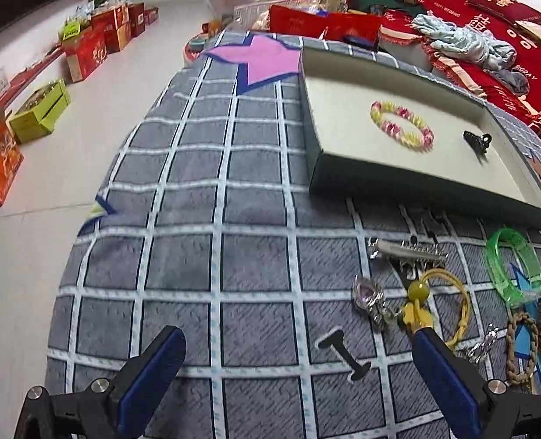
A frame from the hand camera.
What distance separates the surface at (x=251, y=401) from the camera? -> 10.7cm
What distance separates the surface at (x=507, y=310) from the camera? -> 14.2cm
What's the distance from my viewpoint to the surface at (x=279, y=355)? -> 12.1cm
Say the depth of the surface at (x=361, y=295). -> 14.3cm
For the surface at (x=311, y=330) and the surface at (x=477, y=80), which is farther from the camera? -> the surface at (x=477, y=80)
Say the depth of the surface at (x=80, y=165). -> 95.8cm
